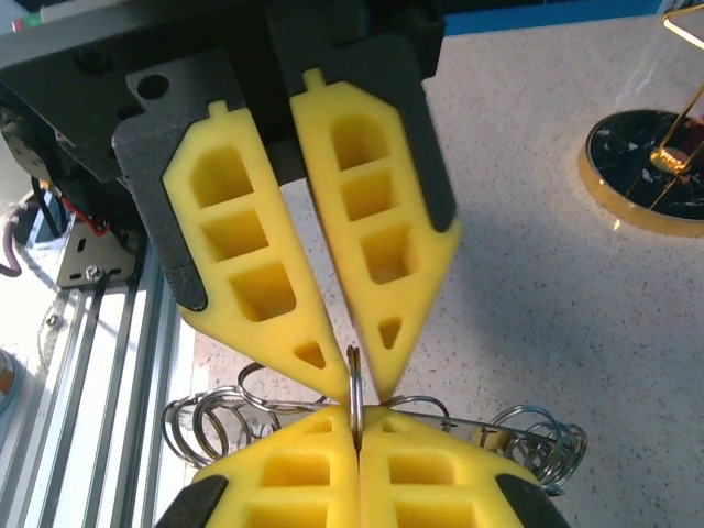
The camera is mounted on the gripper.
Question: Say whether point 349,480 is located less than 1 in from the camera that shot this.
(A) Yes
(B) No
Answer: (B) No

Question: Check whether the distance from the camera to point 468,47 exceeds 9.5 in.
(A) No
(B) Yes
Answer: (B) Yes

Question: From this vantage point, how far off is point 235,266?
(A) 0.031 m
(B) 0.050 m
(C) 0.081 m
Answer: (C) 0.081 m

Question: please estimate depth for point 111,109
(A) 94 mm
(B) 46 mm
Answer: (A) 94 mm

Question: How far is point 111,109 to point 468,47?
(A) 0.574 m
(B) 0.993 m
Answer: (A) 0.574 m

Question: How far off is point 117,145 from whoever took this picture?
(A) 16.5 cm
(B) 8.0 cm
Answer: (B) 8.0 cm

